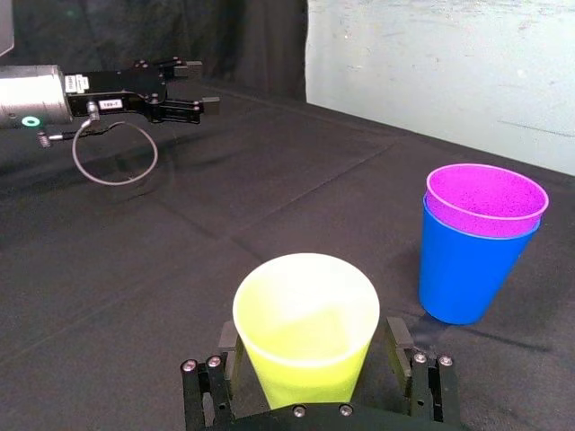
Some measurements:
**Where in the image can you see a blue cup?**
(463, 268)

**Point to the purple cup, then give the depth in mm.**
(485, 197), 230 mm

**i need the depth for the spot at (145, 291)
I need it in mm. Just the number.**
278

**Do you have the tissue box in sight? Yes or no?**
No.

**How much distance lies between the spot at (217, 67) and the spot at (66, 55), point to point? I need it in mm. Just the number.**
322

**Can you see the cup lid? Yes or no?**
No.

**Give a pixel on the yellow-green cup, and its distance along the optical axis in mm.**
(305, 332), 197 mm

